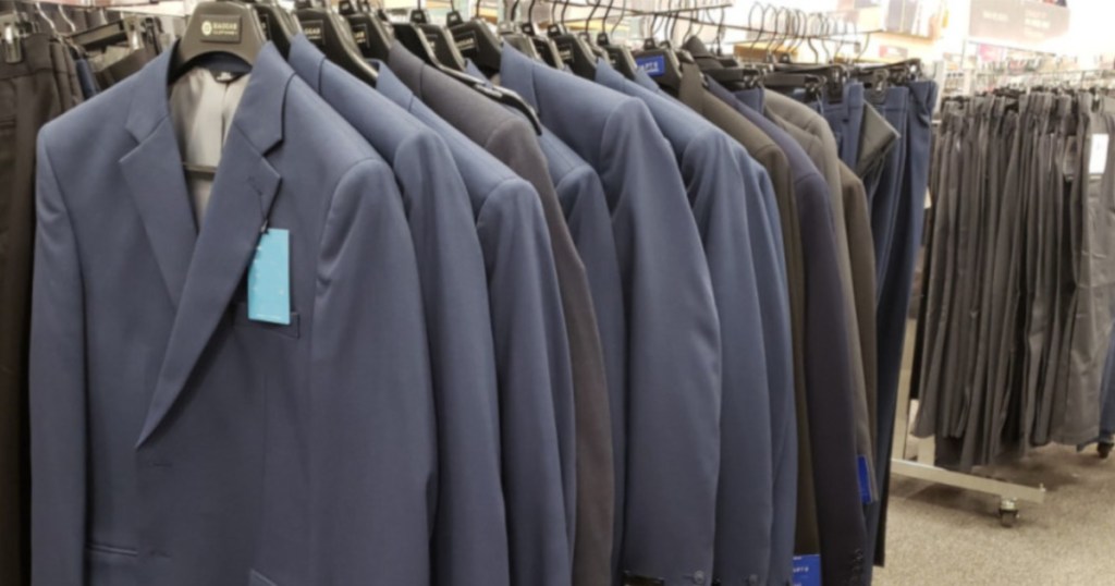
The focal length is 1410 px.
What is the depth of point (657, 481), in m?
1.837
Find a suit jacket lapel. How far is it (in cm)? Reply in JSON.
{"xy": [224, 229], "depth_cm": 160.6}
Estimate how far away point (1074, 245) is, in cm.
345.6
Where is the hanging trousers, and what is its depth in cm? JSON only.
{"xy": [901, 282], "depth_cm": 263.6}
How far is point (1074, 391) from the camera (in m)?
3.525
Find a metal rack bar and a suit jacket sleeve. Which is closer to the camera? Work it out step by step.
Metal rack bar: at (951, 476), depth ~ 395.3 cm
Suit jacket sleeve: at (665, 354), depth ~ 181.9 cm
Comparison: 181.9 < 395.3
Closer: suit jacket sleeve
